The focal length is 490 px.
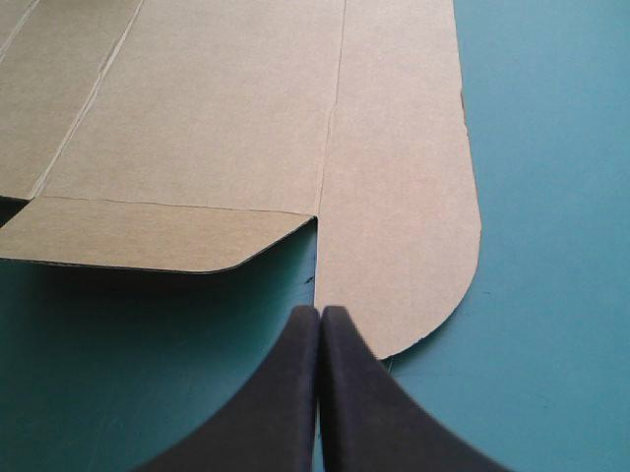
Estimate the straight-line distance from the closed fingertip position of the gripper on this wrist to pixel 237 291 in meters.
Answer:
0.163

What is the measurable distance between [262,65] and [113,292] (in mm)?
220

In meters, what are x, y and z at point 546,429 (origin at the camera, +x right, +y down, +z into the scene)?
(0.108, 0.101, 0.229)

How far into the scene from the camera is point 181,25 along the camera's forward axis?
43.1 cm

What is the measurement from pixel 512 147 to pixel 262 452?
0.314 m

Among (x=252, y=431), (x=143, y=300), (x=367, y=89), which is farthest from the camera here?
(x=367, y=89)

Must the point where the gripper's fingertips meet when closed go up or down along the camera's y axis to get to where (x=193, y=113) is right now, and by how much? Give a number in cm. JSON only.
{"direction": "up", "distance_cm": 10.6}

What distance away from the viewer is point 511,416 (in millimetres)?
232

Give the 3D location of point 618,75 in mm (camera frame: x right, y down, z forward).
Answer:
(230, -104, 370)

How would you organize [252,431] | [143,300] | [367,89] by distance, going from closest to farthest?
[252,431]
[143,300]
[367,89]

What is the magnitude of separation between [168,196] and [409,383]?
0.622ft

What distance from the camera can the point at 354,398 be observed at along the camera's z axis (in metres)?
0.078

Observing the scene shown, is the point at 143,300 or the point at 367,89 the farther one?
the point at 367,89

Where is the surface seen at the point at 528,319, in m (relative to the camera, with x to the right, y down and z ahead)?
(0.113, 0.056, 0.260)

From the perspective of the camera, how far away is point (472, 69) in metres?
0.382

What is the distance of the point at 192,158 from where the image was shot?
33.8 centimetres

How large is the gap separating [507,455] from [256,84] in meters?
0.301

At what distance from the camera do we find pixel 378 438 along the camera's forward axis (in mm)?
67

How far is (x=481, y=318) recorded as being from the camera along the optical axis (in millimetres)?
260

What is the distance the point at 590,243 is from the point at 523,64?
166 millimetres

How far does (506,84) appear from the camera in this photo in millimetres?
371

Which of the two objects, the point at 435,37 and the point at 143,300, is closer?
the point at 143,300

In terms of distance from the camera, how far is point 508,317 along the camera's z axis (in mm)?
261

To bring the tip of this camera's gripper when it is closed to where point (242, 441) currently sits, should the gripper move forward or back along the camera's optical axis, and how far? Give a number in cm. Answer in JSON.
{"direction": "back", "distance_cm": 5.7}

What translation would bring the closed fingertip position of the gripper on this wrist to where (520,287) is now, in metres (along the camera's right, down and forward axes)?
(0.113, 0.009, 0.148)

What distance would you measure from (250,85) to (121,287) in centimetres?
18.9
